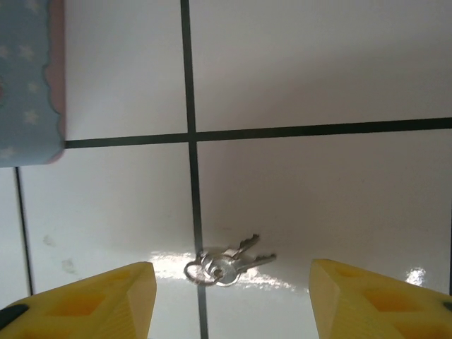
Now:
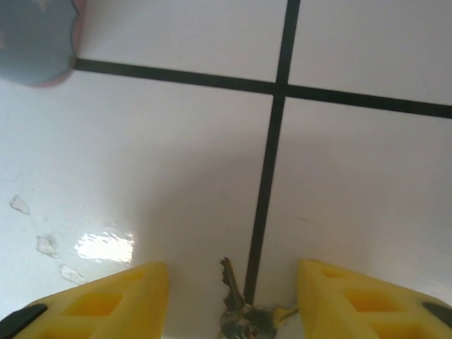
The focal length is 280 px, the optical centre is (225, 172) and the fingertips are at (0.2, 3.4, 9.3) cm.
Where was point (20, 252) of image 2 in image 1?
[51, 272]
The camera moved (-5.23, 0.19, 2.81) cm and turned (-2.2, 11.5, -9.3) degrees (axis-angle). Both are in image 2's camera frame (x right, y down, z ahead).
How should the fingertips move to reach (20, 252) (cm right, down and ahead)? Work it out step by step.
Match in image 1: (51, 272)
Lens distortion: small
Corrected for the turn = (51, 272) rotated by (2.2, -11.5, 9.3) degrees = (-53, 237)
Shift in x = -53 - 20 = -73 px
Pixels from centre = -53 - 225 = -278 px
Depth = (focal length * move right - pixels from centre * move ahead) / shift = (280 * (-5.23) - (-278) * 2.81) / (-73) = (-1464.4 - (-781.18)) / (-73) = -683.22 / (-73) = 9.4 cm
Right of the camera = (x - centre x) * depth / focal length = (20 - 225) * 9.4 / 280 = -6.9 cm
Down from the camera = (y - centre y) * depth / focal length = (252 - 172) * 9.4 / 280 = 2.7 cm
Offset = (right, down, depth) - fingertips = (-6.9, 2.7, 9.4) - (0.2, 3.4, 9.3) = (-7.1, -0.7, 0.1) cm
Between the fingers? no
